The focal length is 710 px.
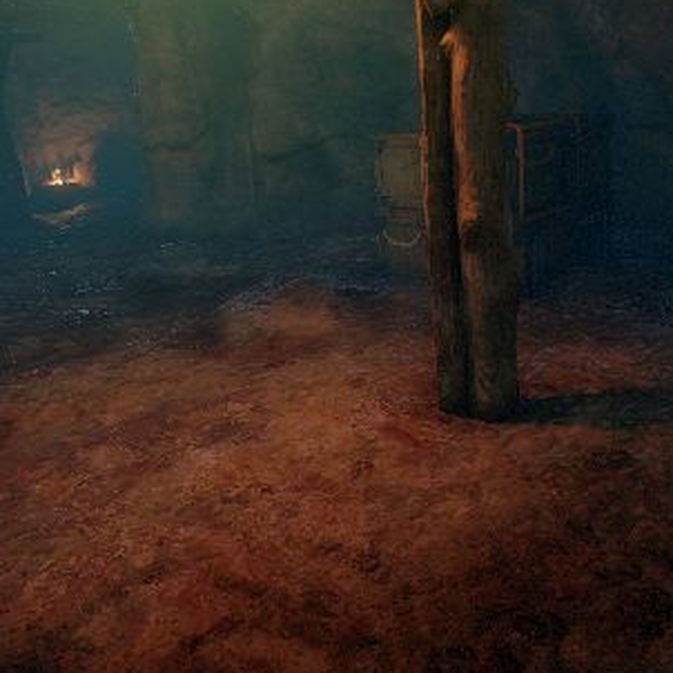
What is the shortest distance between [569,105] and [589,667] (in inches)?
399

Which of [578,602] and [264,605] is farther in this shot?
[264,605]

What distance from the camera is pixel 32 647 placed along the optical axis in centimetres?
322

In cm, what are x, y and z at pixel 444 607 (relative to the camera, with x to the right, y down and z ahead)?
(49, 122, 313)

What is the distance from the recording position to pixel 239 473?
4.44m

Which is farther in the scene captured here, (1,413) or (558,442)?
(1,413)

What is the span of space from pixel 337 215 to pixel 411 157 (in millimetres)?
4278

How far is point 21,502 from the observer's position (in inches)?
173

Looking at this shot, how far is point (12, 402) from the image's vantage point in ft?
19.0

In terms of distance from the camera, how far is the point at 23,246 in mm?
14990

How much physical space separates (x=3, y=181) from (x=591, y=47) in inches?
533

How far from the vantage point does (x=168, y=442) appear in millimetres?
5031

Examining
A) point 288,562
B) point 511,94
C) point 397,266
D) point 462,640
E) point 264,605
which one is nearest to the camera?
point 462,640

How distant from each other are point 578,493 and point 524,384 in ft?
5.34

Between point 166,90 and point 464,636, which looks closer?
point 464,636

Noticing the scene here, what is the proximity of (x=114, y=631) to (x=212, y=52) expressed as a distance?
11.4m

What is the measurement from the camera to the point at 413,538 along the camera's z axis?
3.62m

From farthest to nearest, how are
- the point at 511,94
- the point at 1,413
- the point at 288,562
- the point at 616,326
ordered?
1. the point at 616,326
2. the point at 1,413
3. the point at 511,94
4. the point at 288,562

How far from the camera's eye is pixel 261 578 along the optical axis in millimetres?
3450

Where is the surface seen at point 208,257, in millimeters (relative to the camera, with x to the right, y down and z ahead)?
(-1960, -1206, 11285)

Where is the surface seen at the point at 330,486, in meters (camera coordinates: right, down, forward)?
(-0.02, 0.88, 4.13)

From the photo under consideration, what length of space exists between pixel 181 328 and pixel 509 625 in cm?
566

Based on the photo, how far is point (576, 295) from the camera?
7381 mm
